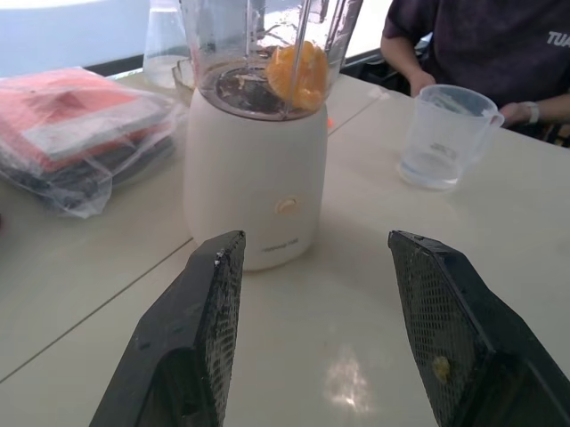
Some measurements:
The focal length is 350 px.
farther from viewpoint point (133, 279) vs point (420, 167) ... Point (420, 167).
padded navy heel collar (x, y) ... Not in view.
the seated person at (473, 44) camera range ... 0.838 m.
